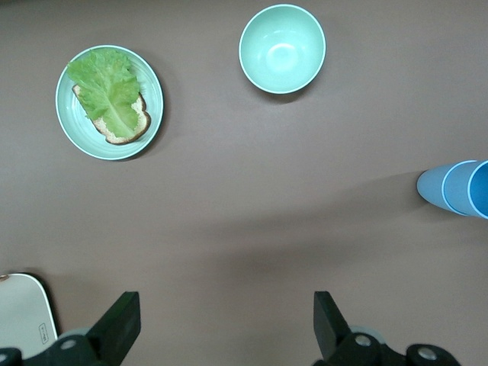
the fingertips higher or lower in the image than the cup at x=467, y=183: lower
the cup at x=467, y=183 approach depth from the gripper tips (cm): 21.6
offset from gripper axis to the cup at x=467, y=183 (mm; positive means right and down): [292, -47]
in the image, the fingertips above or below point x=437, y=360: above
